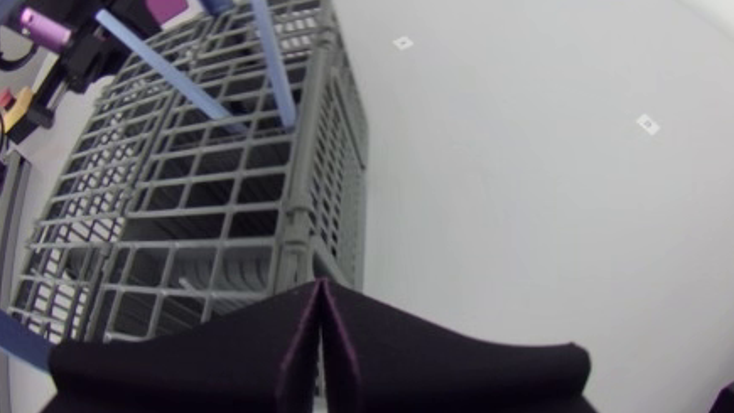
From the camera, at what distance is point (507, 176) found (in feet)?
0.804

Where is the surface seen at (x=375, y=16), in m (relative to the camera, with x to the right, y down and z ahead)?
(0.013, -0.206, 0.381)

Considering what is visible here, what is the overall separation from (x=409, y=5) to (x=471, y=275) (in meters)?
0.308

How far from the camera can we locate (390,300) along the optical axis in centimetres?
21.8

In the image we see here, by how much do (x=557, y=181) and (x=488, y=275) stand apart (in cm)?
8.3

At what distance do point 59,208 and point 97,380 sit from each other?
0.559 feet

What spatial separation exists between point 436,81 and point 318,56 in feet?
0.540

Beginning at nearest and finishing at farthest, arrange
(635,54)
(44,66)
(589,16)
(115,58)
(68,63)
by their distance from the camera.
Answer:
1. (68,63)
2. (115,58)
3. (635,54)
4. (589,16)
5. (44,66)

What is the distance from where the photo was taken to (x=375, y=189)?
0.261 meters

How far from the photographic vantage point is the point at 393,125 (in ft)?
0.949

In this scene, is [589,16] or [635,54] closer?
[635,54]

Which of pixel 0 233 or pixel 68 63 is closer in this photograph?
pixel 68 63

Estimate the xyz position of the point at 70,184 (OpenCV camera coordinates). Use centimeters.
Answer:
(-15.3, -1.0, 15.6)

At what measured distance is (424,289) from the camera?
0.714 ft

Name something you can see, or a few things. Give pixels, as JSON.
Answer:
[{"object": "basket", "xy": [208, 191]}]

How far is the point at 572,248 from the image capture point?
0.686ft

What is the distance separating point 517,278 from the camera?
20.8 centimetres

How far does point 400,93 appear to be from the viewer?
1.004 feet
